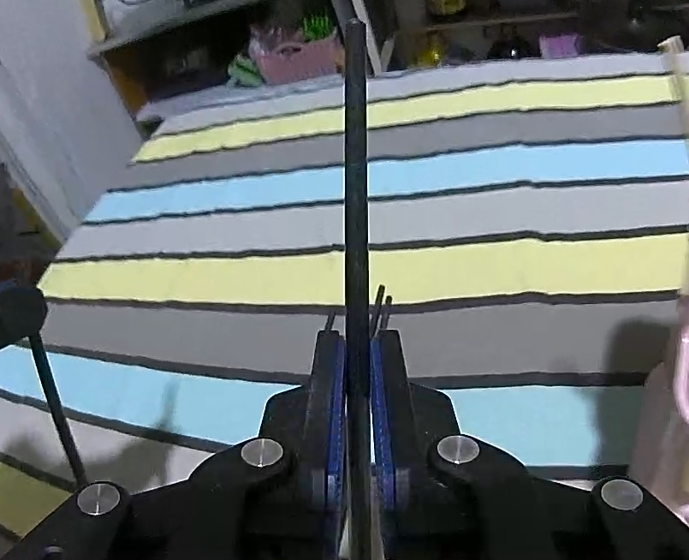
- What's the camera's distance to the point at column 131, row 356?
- In this image, the depth of the point at column 131, row 356 is roughly 357mm.
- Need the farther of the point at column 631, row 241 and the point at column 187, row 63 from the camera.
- Of the point at column 631, row 241 and the point at column 187, row 63, the more distant from the viewpoint is the point at column 187, row 63.
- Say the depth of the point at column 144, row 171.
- The point at column 144, row 171 is at a depth of 546mm.
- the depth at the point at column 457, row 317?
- In this image, the depth of the point at column 457, row 317 is roughly 299mm.
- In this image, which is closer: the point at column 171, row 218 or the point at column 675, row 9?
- When the point at column 171, row 218 and the point at column 675, row 9 are compared by distance to the camera, the closer is the point at column 171, row 218.
